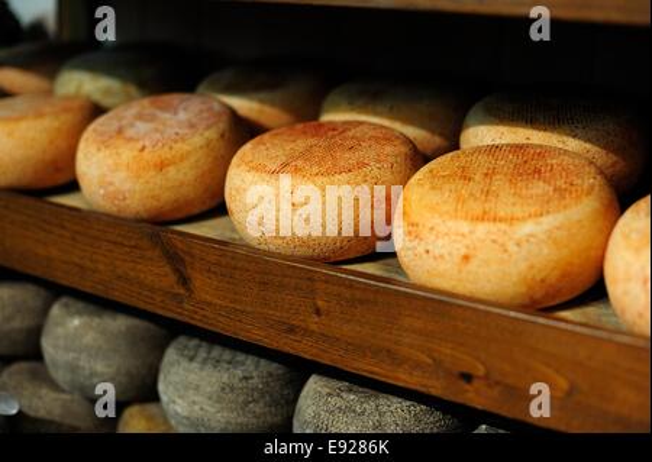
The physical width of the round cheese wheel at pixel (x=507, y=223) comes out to 18.5 centimeters.
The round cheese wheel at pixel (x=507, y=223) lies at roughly 109.0 centimeters from the camera.
